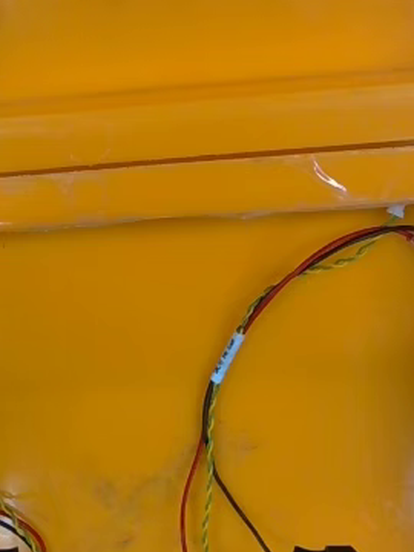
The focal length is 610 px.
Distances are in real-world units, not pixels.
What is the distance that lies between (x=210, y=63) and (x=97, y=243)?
0.080 m

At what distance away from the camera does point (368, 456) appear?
10.54 inches

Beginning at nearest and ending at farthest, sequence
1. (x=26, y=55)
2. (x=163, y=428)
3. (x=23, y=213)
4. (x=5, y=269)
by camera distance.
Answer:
(x=23, y=213), (x=26, y=55), (x=5, y=269), (x=163, y=428)

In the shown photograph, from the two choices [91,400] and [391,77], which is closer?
[391,77]

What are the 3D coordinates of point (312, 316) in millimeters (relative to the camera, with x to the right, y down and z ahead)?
(42, 16, 249)

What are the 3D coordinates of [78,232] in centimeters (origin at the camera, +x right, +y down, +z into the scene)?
(-5.0, -1.7, 23.5)

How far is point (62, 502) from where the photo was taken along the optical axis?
268mm

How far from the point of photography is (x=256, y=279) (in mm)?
244

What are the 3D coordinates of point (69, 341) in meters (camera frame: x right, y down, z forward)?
(-0.057, 0.027, 0.248)

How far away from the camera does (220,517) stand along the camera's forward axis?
0.274m

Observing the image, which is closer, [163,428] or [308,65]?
[308,65]

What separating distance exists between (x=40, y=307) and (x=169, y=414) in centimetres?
7.1

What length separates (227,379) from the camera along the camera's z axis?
255 millimetres

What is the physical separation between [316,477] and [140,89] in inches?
7.06

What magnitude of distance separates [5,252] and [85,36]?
0.088m

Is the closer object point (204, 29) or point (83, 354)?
point (204, 29)

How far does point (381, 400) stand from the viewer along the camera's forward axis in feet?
0.855

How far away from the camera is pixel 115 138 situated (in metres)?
0.163

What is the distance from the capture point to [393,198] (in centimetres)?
17.1

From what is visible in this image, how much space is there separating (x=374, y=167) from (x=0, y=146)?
0.103m

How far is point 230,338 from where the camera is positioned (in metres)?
0.250

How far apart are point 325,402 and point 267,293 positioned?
2.18 inches

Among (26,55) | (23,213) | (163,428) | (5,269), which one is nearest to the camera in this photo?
(23,213)
